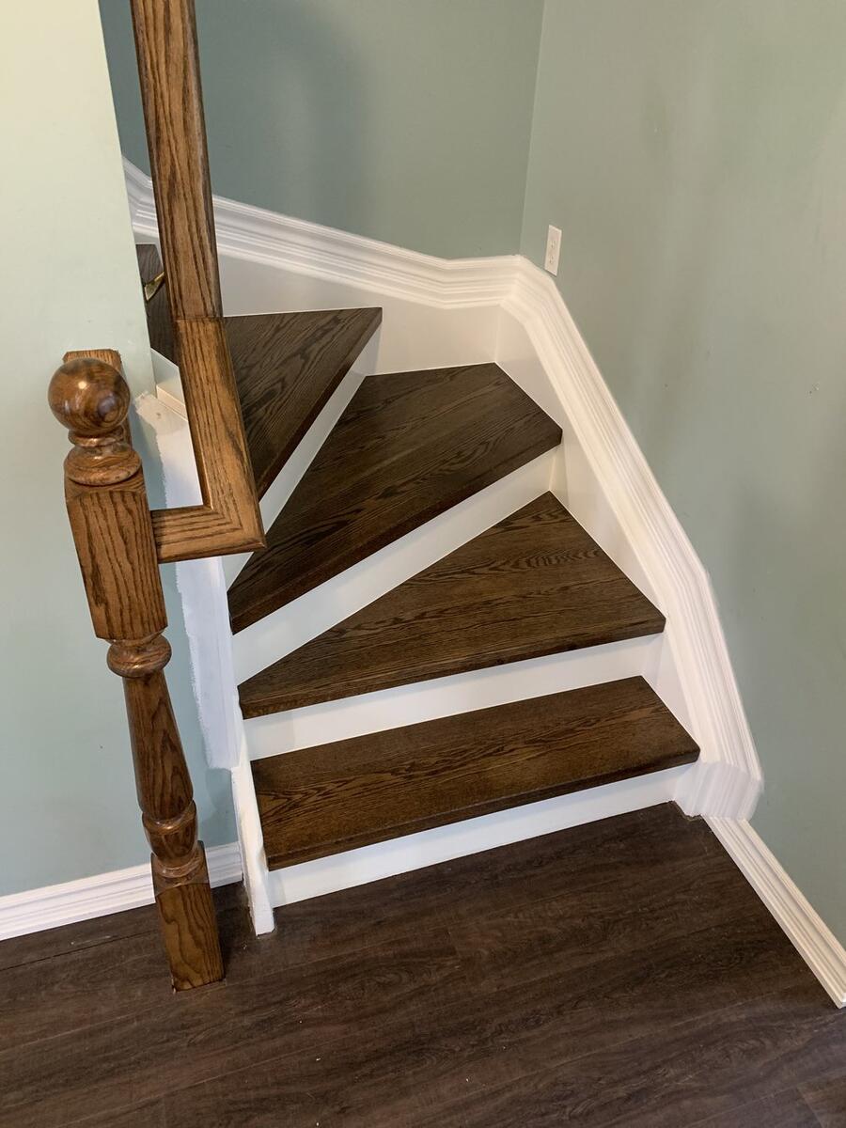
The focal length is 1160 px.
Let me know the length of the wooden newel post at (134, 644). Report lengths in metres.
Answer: 1.05 m
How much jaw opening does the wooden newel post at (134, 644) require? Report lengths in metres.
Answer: 0.09 m
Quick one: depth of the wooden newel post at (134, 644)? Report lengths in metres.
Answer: 1.95 m
